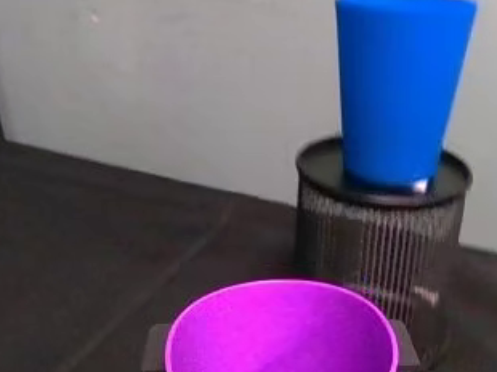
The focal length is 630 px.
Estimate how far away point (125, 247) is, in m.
0.420
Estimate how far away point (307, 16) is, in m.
0.713
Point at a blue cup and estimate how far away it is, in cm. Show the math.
Position in the image: (401, 39)
Endpoints: (340, 90), (456, 90)
Span in pixels = 456 - 340 = 116 px
True span ≈ 5.0 cm
Distance = focal length * true span / span in pixels = 630 * 5.0 / 116 = 27.2 cm
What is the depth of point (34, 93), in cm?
96.0
